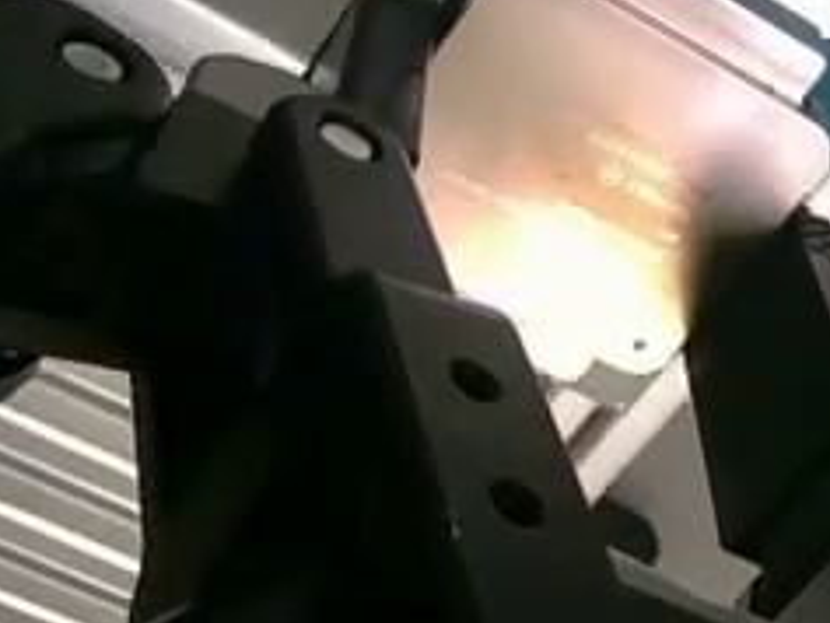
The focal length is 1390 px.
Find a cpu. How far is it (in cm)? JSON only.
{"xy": [600, 120], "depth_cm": 14.0}
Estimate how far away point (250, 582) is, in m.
0.079
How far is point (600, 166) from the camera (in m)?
0.143
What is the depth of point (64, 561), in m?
0.474
